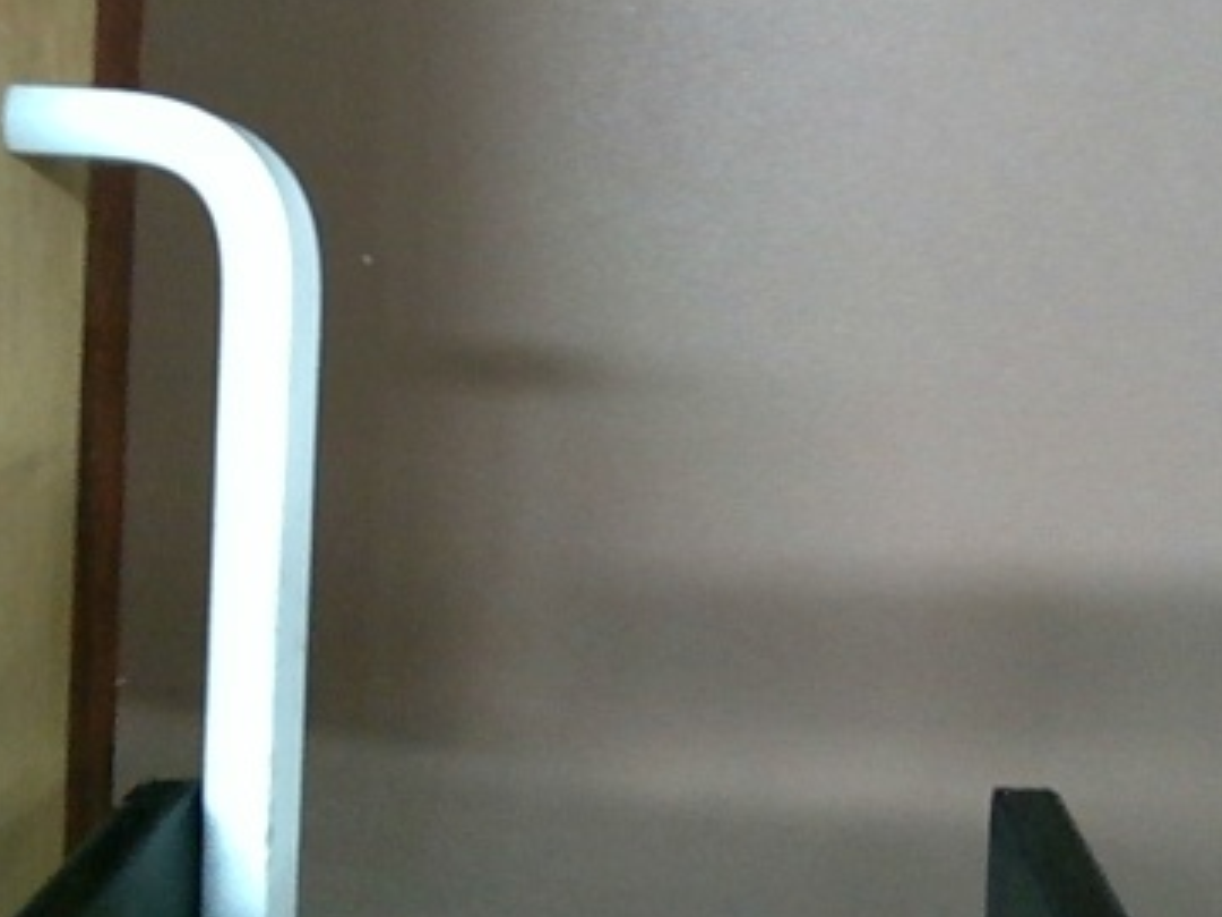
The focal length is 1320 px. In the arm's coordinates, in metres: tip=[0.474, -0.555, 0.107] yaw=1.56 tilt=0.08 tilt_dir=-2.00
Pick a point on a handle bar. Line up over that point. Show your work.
Handle bar: pixel (266, 575)
Where the gripper would land: (684, 581)
Error right in the image ≈ -0.031 m
Error up in the image ≈ 0.037 m
Image right, in the arm's axes = (cos(yaw), sin(yaw)) = (cos(1.56), sin(1.56)) = (0.011, 1.000)
Image up, in the arm's axes = (-sin(yaw), cos(yaw)) = (-1.000, 0.011)
Move = error right × image right + error up × image up = -0.031 × (0.011, 1.000) + 0.037 × (-1.000, 0.011) = (-0.037, -0.031) m
Target = tip + move = (0.474, -0.555) + (-0.037, -0.031) = (0.437, -0.586) m
Distance to move = √((-0.037)² + (-0.031)²) = 0.048 m
Already lined up (within 0.02 m)? 0.048 ≥ 0.02, so no
